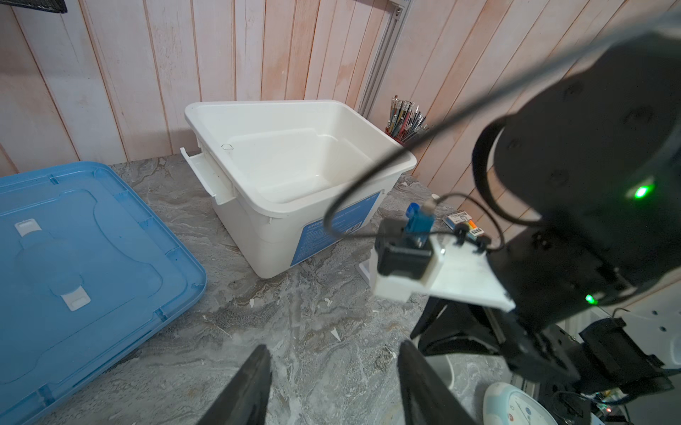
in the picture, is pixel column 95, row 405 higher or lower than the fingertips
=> In the picture, pixel column 95, row 405 appears lower than the fingertips.
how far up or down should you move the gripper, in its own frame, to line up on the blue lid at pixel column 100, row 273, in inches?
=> Shift 4.4 inches down.
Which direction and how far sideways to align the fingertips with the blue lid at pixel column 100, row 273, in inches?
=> From here, 11.9 inches to the left.
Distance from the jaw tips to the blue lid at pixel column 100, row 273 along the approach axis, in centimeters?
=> 19.3 centimeters.
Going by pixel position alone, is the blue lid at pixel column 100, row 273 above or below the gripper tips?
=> In the image, the blue lid at pixel column 100, row 273 is above the gripper tips.
